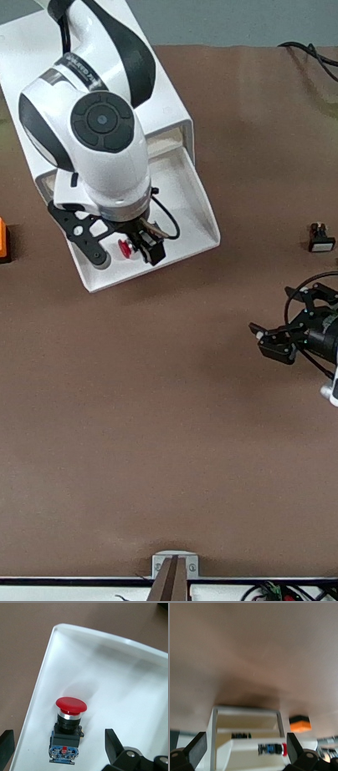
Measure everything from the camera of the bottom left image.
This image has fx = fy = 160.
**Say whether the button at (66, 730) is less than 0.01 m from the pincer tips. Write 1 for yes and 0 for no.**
0

